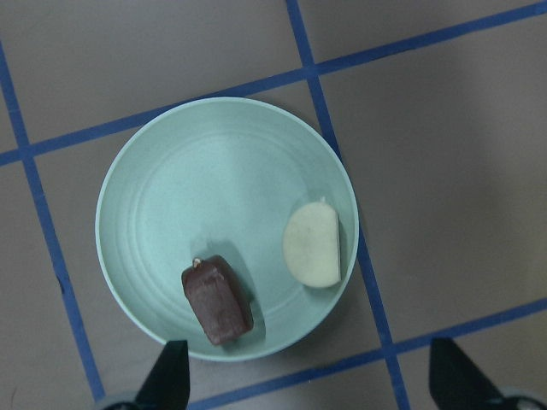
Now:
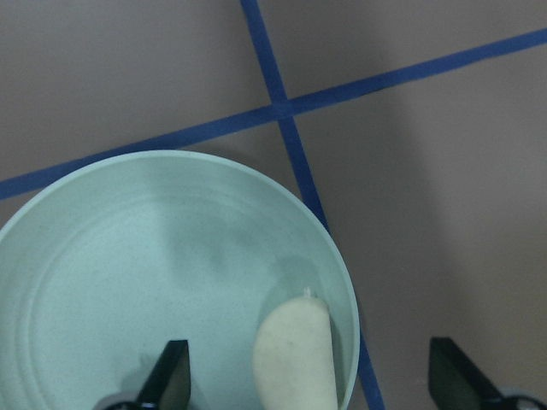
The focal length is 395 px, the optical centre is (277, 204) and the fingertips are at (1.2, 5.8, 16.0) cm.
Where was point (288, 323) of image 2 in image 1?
[307, 216]
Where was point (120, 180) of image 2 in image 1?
[197, 118]
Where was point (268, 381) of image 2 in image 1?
[293, 253]
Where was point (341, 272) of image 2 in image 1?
[347, 187]
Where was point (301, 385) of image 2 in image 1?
[314, 255]
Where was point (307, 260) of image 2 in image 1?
[324, 180]
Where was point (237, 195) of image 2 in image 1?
[276, 131]
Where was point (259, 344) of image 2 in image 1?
[287, 230]
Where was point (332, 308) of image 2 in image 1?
[340, 213]
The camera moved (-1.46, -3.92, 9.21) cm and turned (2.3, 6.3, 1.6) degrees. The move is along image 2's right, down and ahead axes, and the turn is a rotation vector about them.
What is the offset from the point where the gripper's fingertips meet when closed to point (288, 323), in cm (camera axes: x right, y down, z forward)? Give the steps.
Match in image 1: (307, 216)
Lens distortion: small
With the camera's turn undone = (307, 216) rotated by (-2.3, -6.3, -1.6) degrees = (264, 232)
Parallax in y = 232 - 323 = -91 px
Pixels from centre = 232 - 204 = 28 px
Depth = (focal length * move down - pixels from centre * move ahead) / parallax = (395 * (-3.92) - 28 * 9.21) / (-91) = (-1548.4 - 257.88) / (-91) = -1806.28 / (-91) = 19.8 cm
Right of the camera = (x - centre x) * depth / focal length = (288 - 277) * 19.8 / 395 = 0.6 cm
Down from the camera = (y - centre y) * depth / focal length = (323 - 204) * 19.8 / 395 = 6.0 cm
Offset = (right, down, depth) - fingertips = (0.6, 6.0, 19.8) - (1.2, 5.8, 16.0) = (-0.6, 0.2, 3.8) cm
Between the fingers? no
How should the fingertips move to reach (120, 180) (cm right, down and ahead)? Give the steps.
Match in image 1: (197, 118)
Lens distortion: small
With the camera's turn undone = (197, 118) rotated by (-2.3, -6.3, -1.6) degrees = (149, 135)
Parallax in y = 135 - 180 = -45 px
Pixels from centre = 135 - 204 = -69 px
Depth = (focal length * move down - pixels from centre * move ahead) / parallax = (395 * (-3.92) - (-69) * 9.21) / (-45) = (-1548.4 - (-635.49)) / (-45) = -912.91 / (-45) = 20.3 cm
Right of the camera = (x - centre x) * depth / focal length = (120 - 277) * 20.3 / 395 = -8.1 cm
Down from the camera = (y - centre y) * depth / focal length = (180 - 204) * 20.3 / 395 = -1.2 cm
Offset = (right, down, depth) - fingertips = (-8.1, -1.2, 20.3) - (1.2, 5.8, 16.0) = (-9.3, -7.0, 4.3) cm
Between the fingers? no
